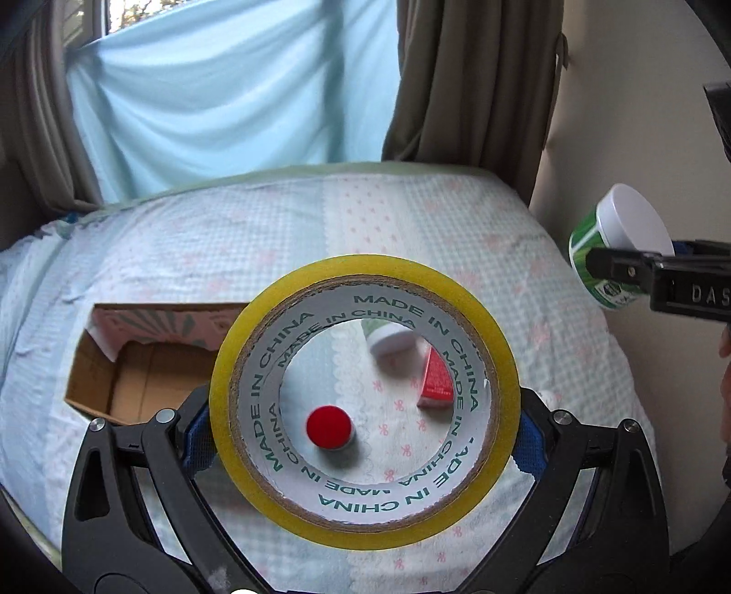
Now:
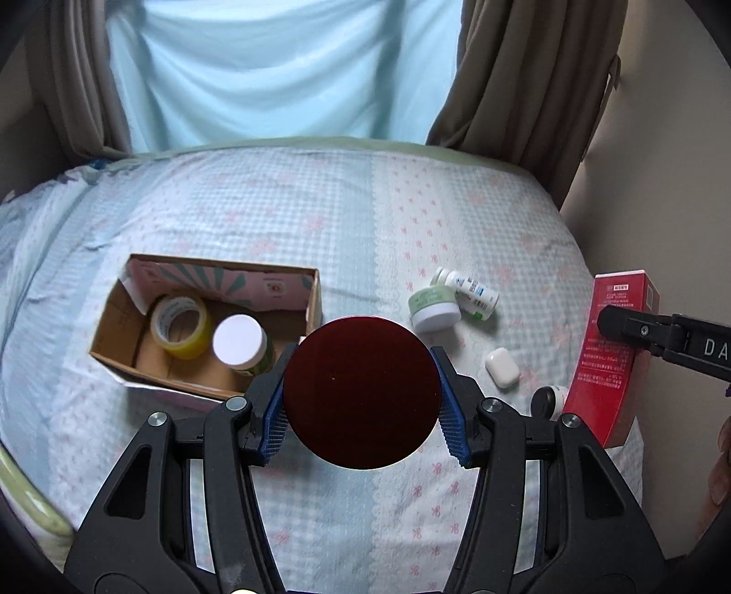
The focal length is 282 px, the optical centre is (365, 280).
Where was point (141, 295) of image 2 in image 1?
[108, 343]
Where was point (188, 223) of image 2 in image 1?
[151, 269]
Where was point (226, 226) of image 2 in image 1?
[185, 269]
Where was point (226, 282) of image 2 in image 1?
[179, 323]
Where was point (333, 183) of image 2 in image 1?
[285, 214]
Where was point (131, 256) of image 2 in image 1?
[95, 306]
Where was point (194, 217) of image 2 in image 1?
[156, 263]
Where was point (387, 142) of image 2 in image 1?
[339, 165]
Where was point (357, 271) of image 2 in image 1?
hidden
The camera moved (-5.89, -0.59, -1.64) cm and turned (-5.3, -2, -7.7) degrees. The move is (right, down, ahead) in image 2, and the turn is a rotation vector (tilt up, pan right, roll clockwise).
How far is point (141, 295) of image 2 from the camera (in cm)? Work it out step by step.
Match in image 1: (108, 343)
Lens distortion: too large to triangulate
Depth by eye ≈ 33.8 cm
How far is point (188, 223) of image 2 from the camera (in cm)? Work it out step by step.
Match in image 1: (151, 269)
Lens distortion: too large to triangulate
Depth by eye ≈ 48.7 cm
